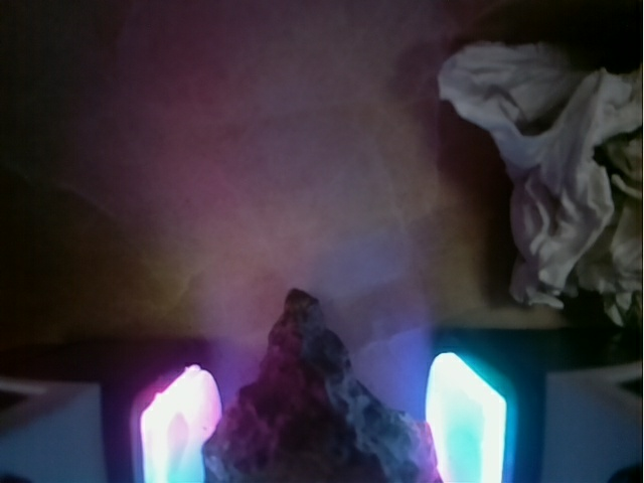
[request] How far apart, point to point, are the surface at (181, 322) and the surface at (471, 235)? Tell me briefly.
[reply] The surface at (471, 235) lies at a distance from the surface at (181, 322) of about 2.2 inches.
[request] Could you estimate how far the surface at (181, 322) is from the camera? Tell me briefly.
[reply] The distance between the lens and the surface at (181, 322) is 2.4 inches.
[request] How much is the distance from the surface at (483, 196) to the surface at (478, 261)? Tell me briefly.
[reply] distance from the surface at (483, 196) to the surface at (478, 261) is roughly 0.5 inches
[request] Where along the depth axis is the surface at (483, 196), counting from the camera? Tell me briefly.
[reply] The camera sees the surface at (483, 196) at a depth of 2.3 inches.
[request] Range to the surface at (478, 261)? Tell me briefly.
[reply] In camera coordinates, the surface at (478, 261) has a depth of 2.4 inches.
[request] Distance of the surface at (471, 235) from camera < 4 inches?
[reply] yes
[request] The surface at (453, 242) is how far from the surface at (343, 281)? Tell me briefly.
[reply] The real-world distance between the surface at (343, 281) and the surface at (453, 242) is approximately 0.8 inches.
